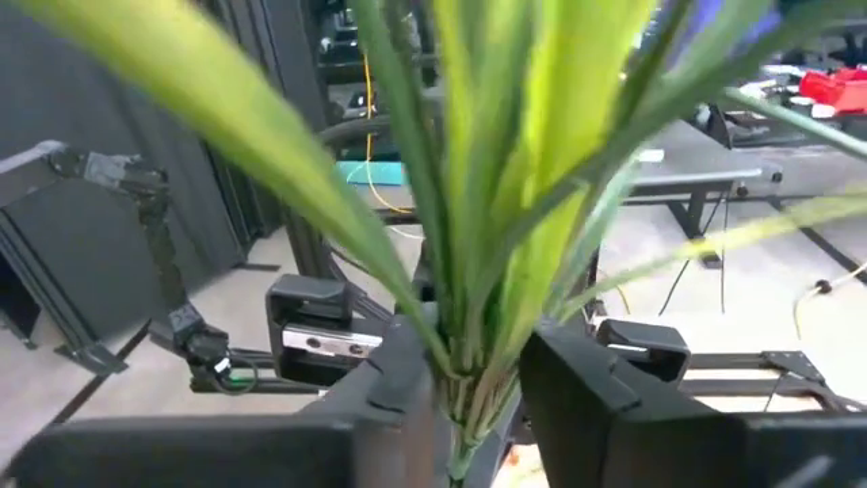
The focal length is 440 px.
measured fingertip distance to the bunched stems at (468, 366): 14 mm
